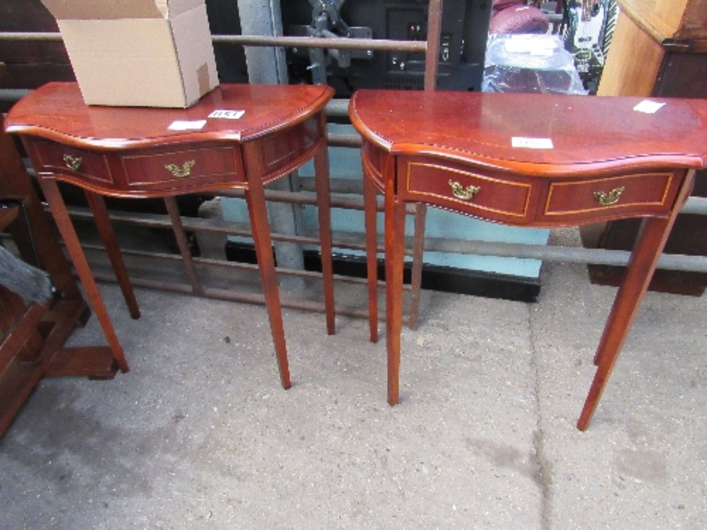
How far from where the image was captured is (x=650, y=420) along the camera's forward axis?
1563mm

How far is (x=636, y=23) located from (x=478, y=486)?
5.35 feet

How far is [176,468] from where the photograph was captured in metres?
1.48

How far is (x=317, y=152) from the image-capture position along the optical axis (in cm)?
143

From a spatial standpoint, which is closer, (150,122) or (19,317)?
(150,122)

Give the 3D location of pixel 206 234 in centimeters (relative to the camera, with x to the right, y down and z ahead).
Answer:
(-68, -14, 247)

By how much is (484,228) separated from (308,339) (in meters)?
0.74

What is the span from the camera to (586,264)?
218cm

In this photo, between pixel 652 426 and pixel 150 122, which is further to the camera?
pixel 652 426

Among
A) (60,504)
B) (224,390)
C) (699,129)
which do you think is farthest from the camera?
(224,390)

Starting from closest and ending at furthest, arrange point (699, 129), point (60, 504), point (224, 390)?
point (699, 129), point (60, 504), point (224, 390)

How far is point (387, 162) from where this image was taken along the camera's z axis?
113 centimetres

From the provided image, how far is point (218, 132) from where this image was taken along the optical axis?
118 cm

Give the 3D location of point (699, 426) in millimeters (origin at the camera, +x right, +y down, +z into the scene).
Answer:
(998, 467, 1540)

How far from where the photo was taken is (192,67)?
4.25 ft

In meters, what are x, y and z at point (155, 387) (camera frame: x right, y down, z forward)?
(-0.64, 0.40, 1.73)

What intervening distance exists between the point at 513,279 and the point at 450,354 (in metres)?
0.40

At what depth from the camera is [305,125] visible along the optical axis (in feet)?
4.39

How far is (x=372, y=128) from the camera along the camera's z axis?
1.15m

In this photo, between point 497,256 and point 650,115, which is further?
point 497,256

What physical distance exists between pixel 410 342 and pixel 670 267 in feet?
2.92

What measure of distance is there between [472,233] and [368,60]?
715 mm

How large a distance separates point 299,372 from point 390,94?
0.93m
